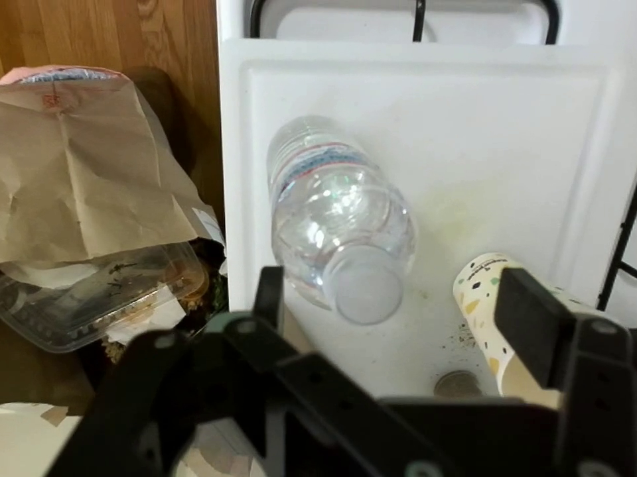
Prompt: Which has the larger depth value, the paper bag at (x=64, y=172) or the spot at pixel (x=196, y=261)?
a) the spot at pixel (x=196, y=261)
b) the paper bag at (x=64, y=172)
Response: a

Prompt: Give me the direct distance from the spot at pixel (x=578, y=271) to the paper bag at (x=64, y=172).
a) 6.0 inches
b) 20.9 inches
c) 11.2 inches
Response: b

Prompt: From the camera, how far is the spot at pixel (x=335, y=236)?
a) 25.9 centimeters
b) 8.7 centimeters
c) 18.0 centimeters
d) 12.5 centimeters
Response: c

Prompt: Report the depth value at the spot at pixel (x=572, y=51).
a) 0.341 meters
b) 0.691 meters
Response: a

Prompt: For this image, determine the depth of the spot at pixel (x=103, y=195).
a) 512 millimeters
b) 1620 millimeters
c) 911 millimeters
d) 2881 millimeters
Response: a

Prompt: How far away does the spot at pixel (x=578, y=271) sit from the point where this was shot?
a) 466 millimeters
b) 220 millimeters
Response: a

